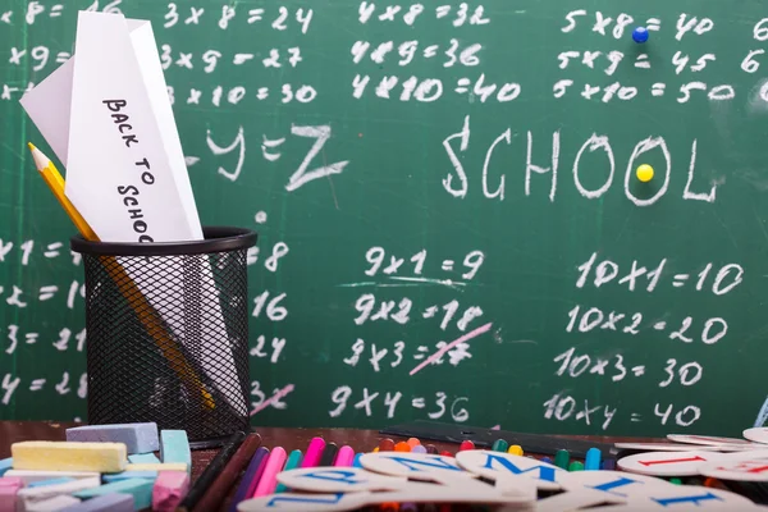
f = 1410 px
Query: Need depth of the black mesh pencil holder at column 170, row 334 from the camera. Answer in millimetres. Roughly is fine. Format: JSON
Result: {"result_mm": 681}
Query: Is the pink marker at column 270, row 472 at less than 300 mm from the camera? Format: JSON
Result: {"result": false}
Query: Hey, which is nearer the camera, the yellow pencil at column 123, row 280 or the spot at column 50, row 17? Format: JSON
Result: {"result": "yellow pencil at column 123, row 280"}
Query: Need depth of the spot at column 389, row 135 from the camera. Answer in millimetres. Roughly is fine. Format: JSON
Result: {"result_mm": 799}
